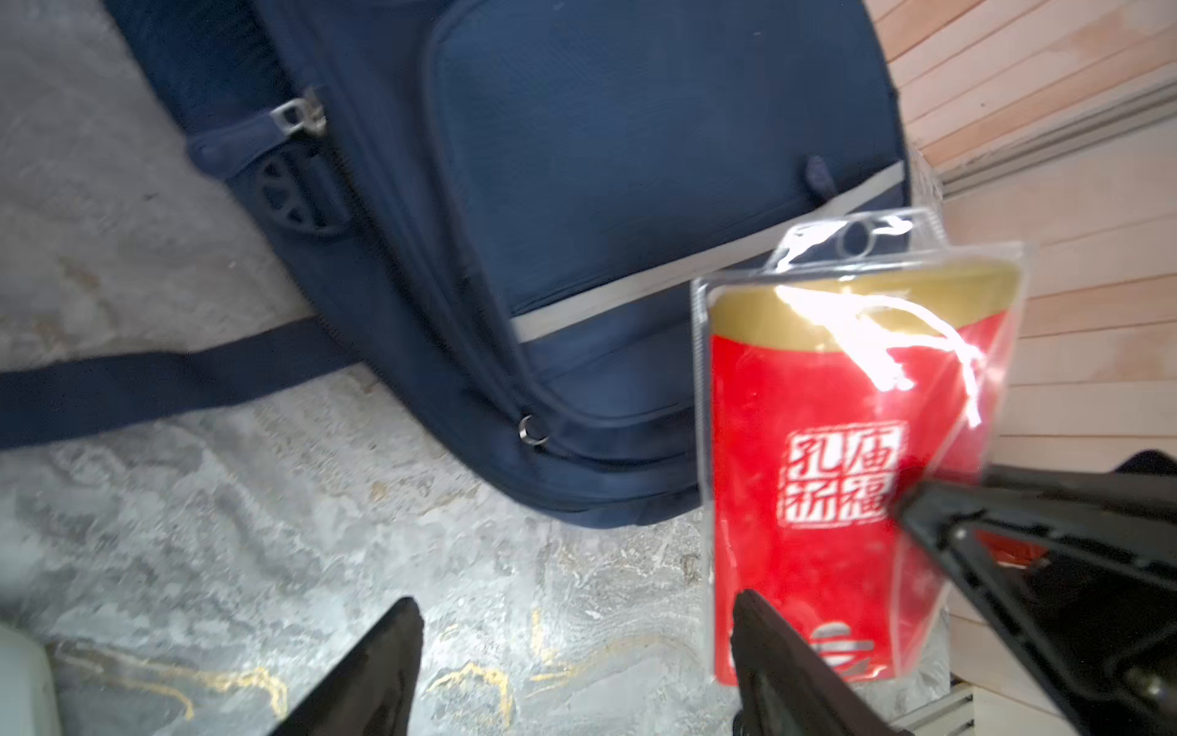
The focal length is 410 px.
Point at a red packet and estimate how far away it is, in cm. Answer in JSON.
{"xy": [860, 361], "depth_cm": 11.7}
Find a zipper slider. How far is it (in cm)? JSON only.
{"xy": [222, 149], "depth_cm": 13.5}
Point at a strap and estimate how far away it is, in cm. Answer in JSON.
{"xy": [95, 394], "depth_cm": 14.4}
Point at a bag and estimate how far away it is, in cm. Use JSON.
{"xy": [509, 164], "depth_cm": 14.4}
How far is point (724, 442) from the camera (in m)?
0.13
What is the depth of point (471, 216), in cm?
14.2
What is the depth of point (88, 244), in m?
0.15
